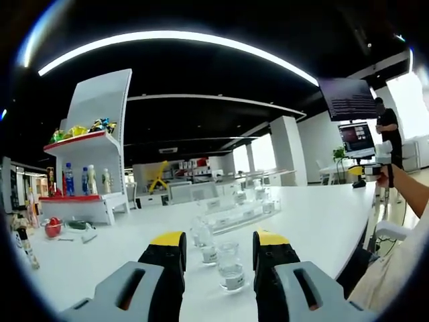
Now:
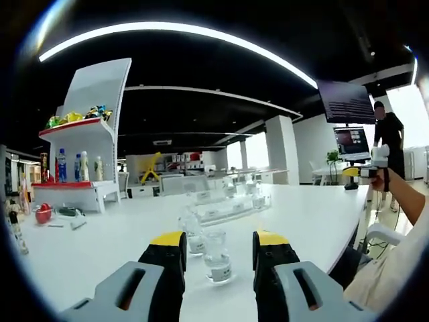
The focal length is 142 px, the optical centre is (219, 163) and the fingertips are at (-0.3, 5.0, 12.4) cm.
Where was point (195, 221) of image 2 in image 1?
[207, 233]
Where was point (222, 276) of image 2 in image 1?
[236, 285]
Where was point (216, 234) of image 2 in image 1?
[230, 245]
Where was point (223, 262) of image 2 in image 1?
[236, 271]
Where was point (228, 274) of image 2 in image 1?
[242, 282]
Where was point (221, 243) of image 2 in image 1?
[234, 253]
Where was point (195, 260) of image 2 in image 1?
[208, 270]
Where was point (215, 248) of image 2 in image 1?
[229, 259]
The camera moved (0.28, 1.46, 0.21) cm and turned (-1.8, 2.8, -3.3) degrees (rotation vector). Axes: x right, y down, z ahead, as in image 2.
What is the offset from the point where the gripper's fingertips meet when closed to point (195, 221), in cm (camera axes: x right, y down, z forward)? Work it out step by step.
Match in image 1: (207, 233)
Lens distortion: small
Corrected for the turn = (207, 233) rotated by (1.8, -2.8, 3.3) degrees = (196, 227)
Disparity in y = 227 - 221 = 6 px, too small to triangulate
Depth by eye ≈ 27.8 cm
Right of the camera ≈ -5.0 cm
Down from the camera ≈ 12.3 cm
Offset = (right, down, depth) - fingertips = (-5.0, 12.3, 27.8) - (-0.3, 5.0, 12.4) = (-4.7, 7.3, 15.4) cm
If I closed now, would that point be between the fingertips? no
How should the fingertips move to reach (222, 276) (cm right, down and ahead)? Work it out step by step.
Match in image 1: (236, 285)
Lens distortion: too large to triangulate
Depth by eye ≈ 16.6 cm
Right of the camera ≈ 0.6 cm
Down from the camera ≈ 17.3 cm
Offset = (right, down, depth) - fingertips = (0.6, 17.3, 16.6) - (-0.3, 5.0, 12.4) = (0.9, 12.3, 4.2) cm
If I closed now, would that point be between the fingertips? no
